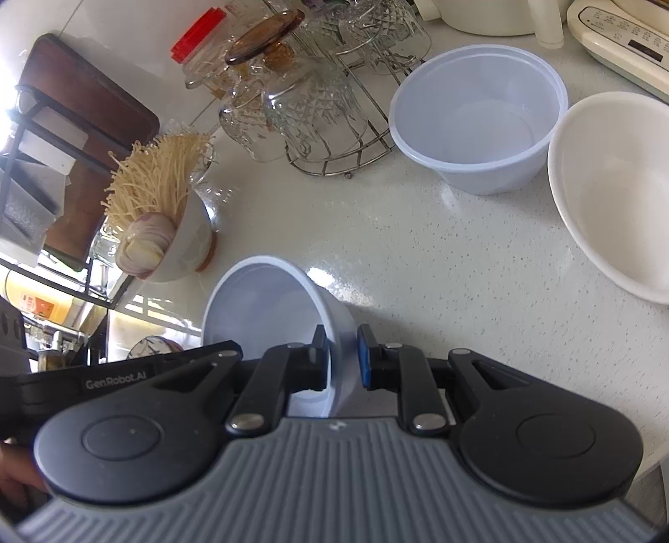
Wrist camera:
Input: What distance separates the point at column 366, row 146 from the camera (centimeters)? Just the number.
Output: 24.2
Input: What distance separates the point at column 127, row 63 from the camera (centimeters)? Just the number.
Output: 32.3
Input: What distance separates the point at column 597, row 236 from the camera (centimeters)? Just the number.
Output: 13.3
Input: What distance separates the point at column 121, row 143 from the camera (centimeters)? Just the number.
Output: 35.6
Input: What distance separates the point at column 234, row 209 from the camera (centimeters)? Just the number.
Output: 34.1
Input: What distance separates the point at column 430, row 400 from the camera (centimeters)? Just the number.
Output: 6.3
